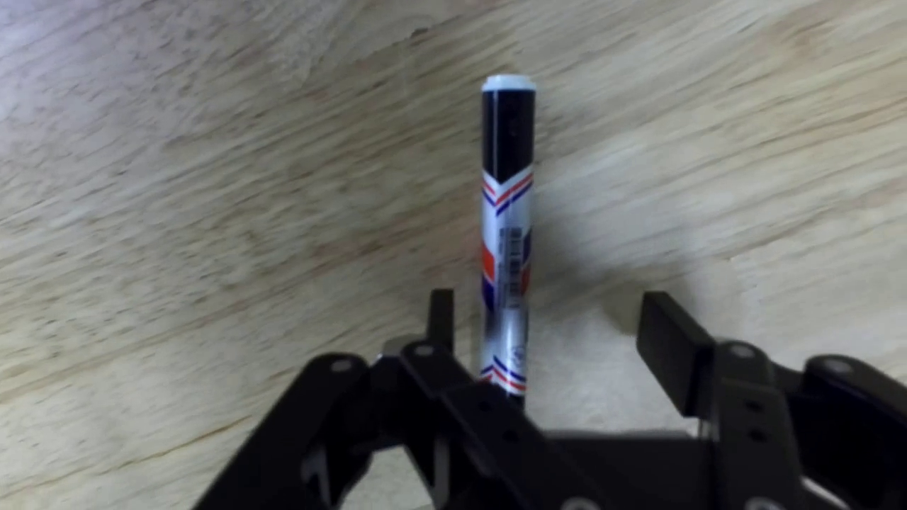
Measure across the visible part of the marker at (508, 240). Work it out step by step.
Physical size ≈ 1.4 cm
Edge pixels: (483, 240), (530, 241)
Size in pixels = sqrt((530 - 483)^2 + (241 - 240)^2) = 47 px
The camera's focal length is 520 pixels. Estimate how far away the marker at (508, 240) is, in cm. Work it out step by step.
Depth = focal length * physical size / size in pixels = 520 * 1.4 / 47 = 15.5 cm
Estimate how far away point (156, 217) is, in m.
0.174
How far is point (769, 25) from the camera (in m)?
0.155
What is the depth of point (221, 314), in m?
0.180
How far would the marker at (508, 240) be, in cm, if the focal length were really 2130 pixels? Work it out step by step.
Depth = focal length * physical size / size in pixels = 2130 * 1.4 / 47 = 63.4 cm
